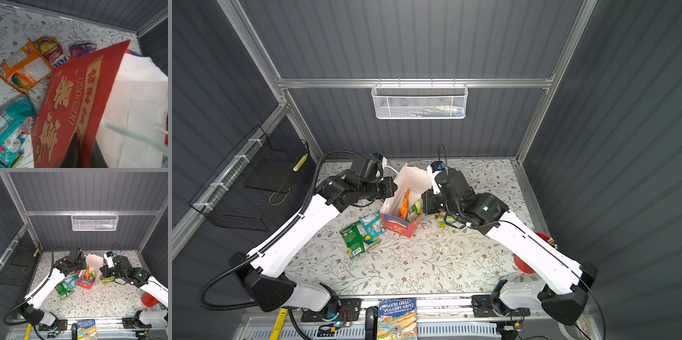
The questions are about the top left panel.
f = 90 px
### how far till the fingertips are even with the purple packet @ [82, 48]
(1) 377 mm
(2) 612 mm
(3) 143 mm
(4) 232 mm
(1)

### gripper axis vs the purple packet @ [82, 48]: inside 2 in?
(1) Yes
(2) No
(1)

